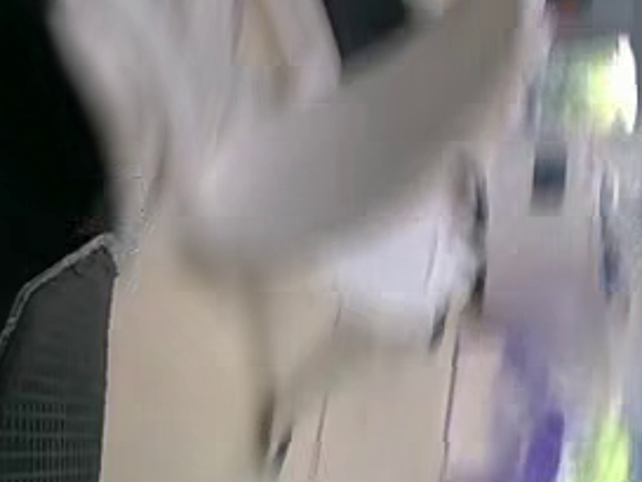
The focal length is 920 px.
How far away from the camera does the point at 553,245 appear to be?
45.4 cm

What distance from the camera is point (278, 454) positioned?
252 millimetres

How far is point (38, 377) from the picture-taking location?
2.97 inches

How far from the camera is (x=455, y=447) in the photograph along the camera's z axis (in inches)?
17.41

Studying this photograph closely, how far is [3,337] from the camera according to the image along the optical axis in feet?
0.24

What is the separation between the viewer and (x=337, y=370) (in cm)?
28.9

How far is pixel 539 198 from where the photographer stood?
44.9 centimetres

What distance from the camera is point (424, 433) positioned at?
1.336 ft

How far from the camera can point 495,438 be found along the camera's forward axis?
442 millimetres
